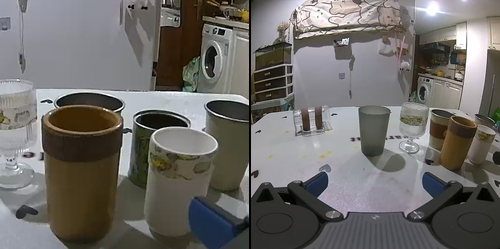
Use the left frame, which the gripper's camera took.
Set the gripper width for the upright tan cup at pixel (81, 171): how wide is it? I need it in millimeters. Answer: About 66 millimeters.
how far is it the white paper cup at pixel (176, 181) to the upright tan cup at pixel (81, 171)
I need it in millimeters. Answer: About 84 millimeters.
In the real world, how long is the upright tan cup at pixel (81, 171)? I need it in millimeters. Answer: About 135 millimeters.
